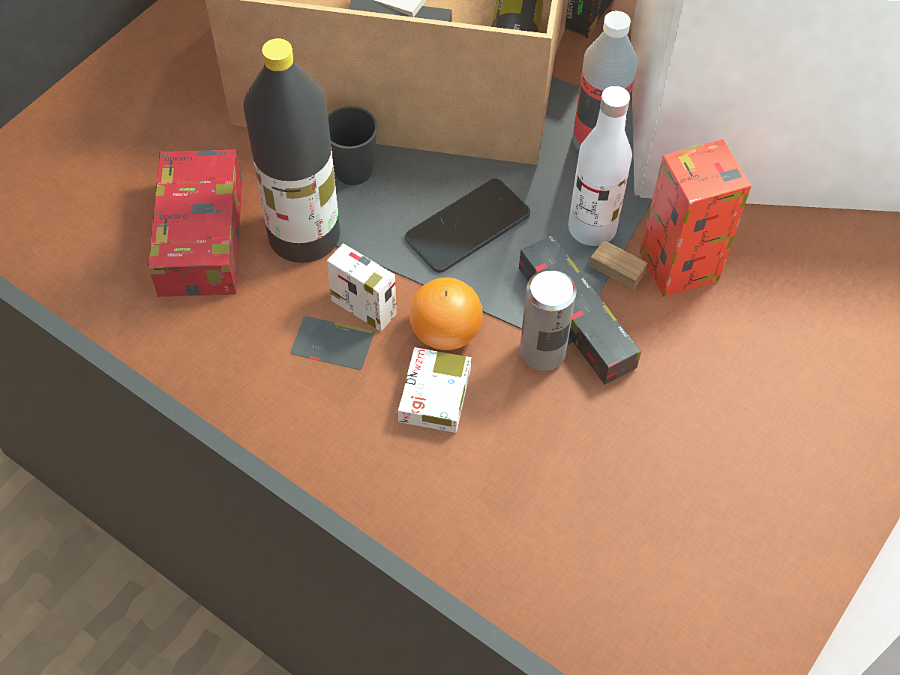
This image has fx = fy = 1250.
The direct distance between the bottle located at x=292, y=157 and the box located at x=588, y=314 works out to 0.38 metres.
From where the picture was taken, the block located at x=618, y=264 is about 1.48 metres away.
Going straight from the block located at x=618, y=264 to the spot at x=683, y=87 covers 0.22 metres.
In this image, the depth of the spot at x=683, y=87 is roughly 1.39 metres.
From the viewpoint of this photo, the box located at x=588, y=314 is 1.42 metres away.
